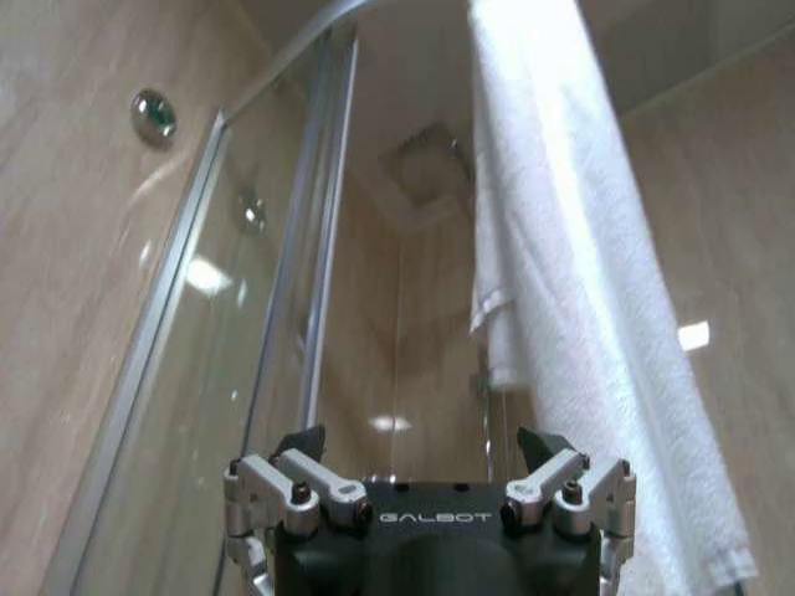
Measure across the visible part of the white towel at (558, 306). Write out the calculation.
Actual size ≈ 20.3 cm
Edge pixels: (482, 331), (659, 275)
Size in the image = √((659 - 482)² + (331 - 275)²) = 186 px
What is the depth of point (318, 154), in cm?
67.5
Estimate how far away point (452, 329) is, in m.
1.38
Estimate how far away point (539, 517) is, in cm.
12.1
